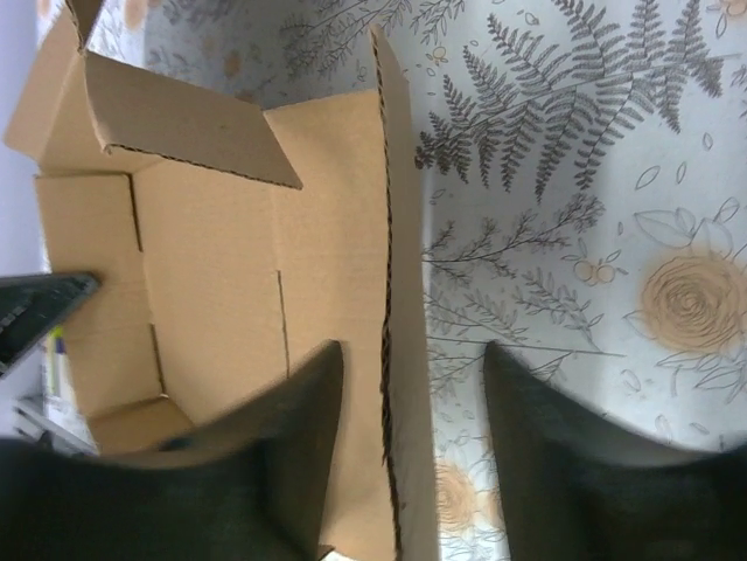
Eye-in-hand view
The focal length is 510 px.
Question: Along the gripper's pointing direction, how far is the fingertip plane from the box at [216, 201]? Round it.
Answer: 0.11 m.

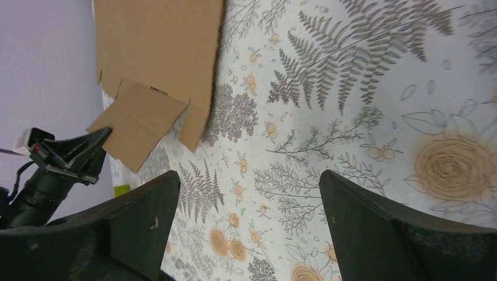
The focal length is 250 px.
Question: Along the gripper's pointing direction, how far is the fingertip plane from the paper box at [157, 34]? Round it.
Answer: 0.31 m.

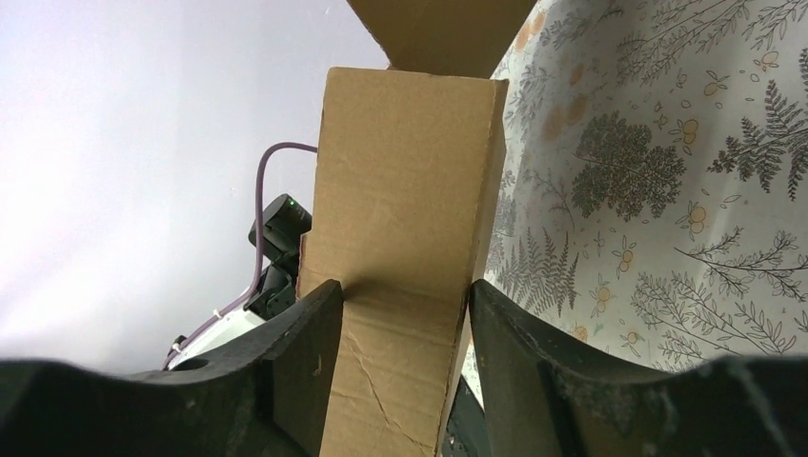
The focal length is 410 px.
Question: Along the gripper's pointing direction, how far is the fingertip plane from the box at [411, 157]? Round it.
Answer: 0.02 m.

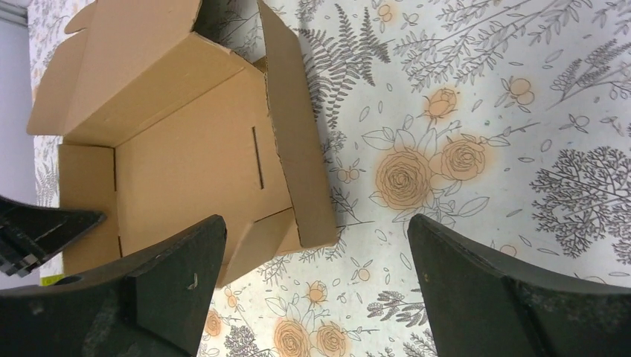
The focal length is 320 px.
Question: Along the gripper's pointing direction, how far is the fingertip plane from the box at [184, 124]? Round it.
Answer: 0.19 m.

